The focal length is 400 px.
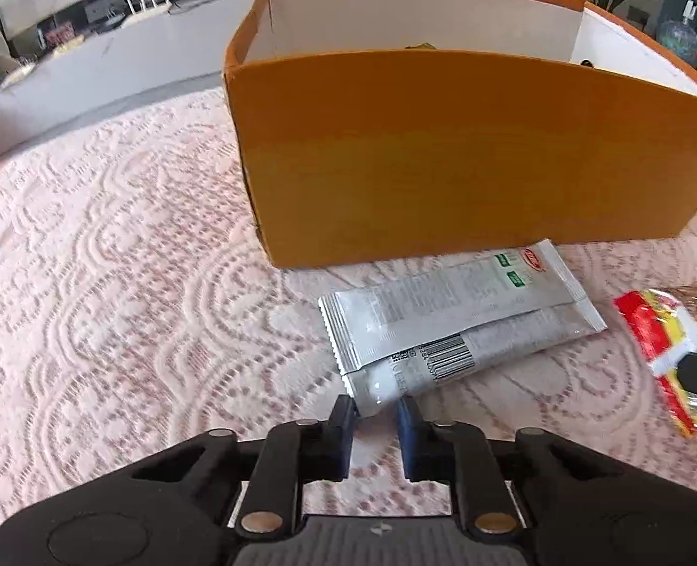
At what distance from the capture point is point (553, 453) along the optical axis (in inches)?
3.11

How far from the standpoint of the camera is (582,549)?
4.4cm

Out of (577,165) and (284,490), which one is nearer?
(284,490)

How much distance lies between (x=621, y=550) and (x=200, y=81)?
1.61 m

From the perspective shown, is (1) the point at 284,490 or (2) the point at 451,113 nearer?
(1) the point at 284,490

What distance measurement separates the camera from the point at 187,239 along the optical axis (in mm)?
230

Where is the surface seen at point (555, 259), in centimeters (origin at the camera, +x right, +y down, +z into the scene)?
(11.3, -1.5, 19.8)

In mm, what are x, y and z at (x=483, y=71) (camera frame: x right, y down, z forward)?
(48, -79, 126)

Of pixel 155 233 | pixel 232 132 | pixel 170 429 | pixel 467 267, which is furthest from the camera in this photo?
pixel 232 132

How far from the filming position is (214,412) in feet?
0.54

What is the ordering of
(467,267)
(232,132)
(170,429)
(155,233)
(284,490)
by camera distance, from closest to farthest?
(284,490) → (170,429) → (467,267) → (155,233) → (232,132)

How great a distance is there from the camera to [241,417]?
0.538 feet

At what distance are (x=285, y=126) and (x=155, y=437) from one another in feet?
0.47

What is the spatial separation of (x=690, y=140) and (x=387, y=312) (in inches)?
7.70

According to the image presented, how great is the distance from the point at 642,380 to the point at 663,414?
2.2 centimetres

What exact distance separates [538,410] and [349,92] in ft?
0.51

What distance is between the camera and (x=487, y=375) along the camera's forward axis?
0.17 meters

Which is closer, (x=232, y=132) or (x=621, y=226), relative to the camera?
(x=621, y=226)

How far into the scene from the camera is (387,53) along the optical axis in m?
0.12

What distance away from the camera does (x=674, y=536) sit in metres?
0.04

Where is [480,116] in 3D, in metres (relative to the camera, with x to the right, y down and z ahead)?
(0.051, -0.067, 0.143)

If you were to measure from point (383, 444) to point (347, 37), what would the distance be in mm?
307

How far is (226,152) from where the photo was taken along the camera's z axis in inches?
11.16
